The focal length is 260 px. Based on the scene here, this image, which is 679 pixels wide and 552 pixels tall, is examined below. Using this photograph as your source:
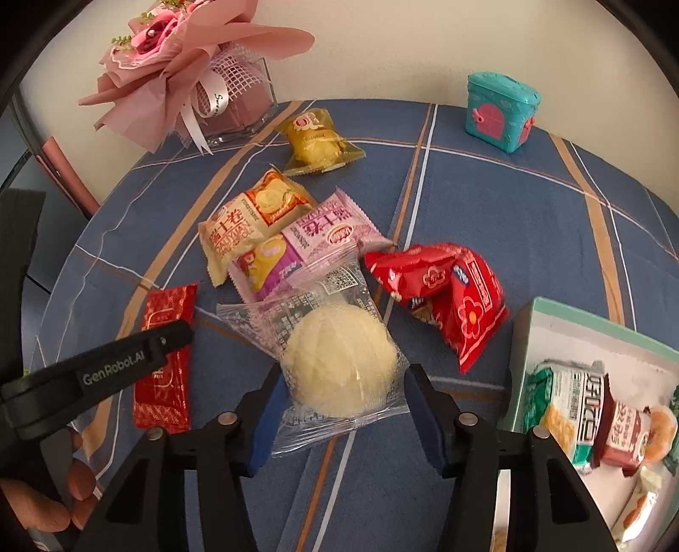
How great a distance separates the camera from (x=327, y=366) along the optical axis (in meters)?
0.105

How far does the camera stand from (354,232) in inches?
6.24

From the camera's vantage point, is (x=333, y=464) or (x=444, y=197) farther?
(x=444, y=197)

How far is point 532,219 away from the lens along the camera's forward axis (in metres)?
0.179

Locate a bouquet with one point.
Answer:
[191, 72]

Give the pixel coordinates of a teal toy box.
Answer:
(500, 111)

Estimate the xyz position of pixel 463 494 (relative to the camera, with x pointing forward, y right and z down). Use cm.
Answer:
(4.3, 2.8, 4.6)

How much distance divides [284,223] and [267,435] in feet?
0.523

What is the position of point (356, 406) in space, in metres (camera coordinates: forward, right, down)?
(0.104, 0.005, 0.046)

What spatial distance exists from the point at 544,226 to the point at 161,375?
0.328 m

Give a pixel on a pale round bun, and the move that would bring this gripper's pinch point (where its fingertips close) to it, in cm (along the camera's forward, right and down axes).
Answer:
[339, 357], offset (-2.4, -0.3, -1.2)

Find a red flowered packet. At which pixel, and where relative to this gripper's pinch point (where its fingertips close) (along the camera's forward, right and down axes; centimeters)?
(450,293), offset (-1.0, 5.0, -3.9)

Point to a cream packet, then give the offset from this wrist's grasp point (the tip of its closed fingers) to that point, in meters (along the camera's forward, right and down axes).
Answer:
(250,221), offset (0.056, -0.073, -0.096)

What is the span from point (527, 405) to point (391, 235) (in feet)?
0.492

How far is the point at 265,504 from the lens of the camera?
11.7cm

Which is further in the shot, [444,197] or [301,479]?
[444,197]

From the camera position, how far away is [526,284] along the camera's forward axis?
15.6cm

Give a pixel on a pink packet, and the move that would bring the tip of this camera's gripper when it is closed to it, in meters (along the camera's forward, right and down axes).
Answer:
[305,246], offset (0.023, -0.024, -0.067)

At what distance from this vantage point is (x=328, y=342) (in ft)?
0.355

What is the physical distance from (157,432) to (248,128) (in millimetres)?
408

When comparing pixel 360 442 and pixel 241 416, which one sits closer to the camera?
pixel 241 416

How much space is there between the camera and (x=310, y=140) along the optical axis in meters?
0.204

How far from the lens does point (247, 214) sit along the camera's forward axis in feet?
0.598
